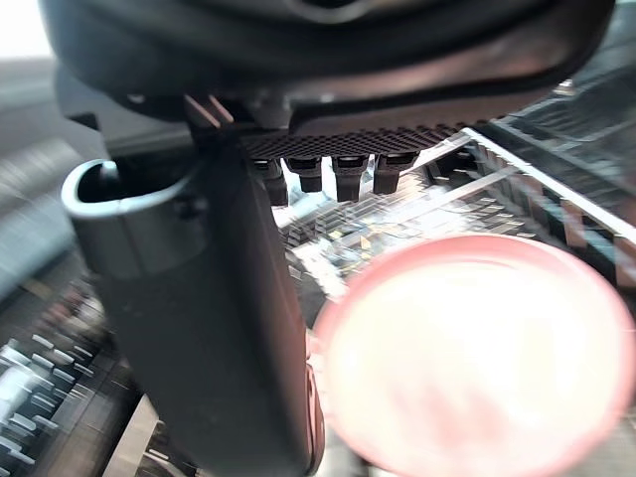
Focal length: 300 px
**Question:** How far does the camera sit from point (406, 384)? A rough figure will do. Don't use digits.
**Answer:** Twenty-three centimetres

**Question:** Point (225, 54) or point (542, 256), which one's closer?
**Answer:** Point (225, 54)

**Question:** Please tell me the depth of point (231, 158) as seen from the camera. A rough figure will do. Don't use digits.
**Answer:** Six centimetres

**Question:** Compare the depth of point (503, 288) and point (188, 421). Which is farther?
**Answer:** Point (503, 288)

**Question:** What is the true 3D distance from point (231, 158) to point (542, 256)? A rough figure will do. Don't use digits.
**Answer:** Twenty-seven centimetres

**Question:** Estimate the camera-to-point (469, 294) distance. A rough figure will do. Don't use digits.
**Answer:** Twenty-five centimetres

